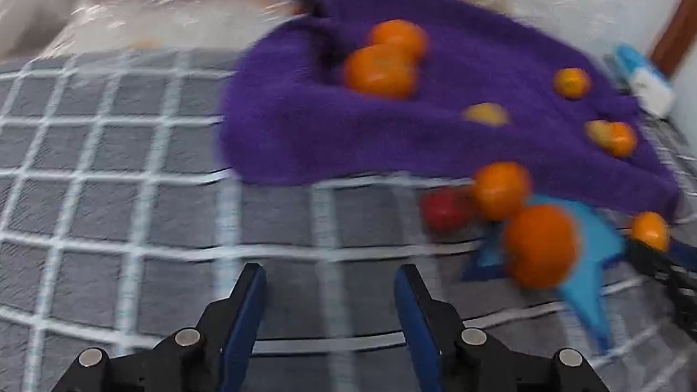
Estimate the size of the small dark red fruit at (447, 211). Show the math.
Actual size: about 2.1 cm
Edges: (440, 188), (454, 230)
Apparent size = sqrt((454 - 440)^2 + (230 - 188)^2) = 44 px
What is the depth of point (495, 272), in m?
0.145
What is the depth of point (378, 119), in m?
0.148
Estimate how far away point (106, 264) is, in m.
0.116
